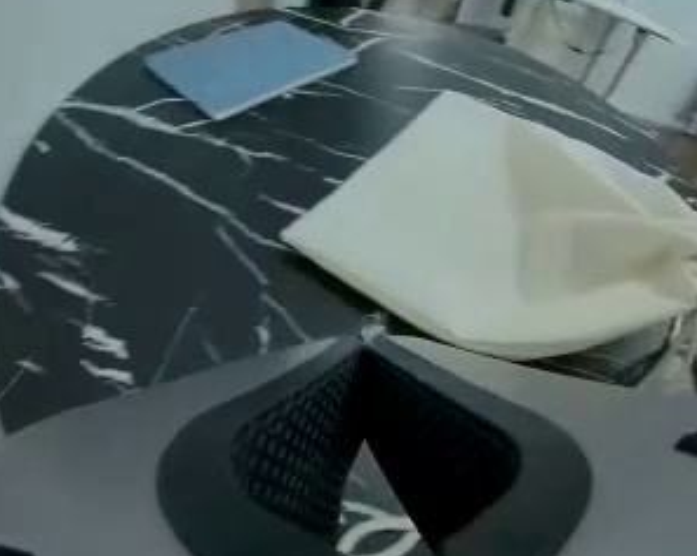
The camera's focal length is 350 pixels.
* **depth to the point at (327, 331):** 208 millimetres
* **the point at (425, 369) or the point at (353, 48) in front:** the point at (425, 369)
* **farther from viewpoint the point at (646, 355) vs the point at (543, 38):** the point at (543, 38)
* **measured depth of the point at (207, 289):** 207 millimetres
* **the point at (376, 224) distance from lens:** 248 millimetres
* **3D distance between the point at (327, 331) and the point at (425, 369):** 116 millimetres
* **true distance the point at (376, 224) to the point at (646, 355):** 229 millimetres
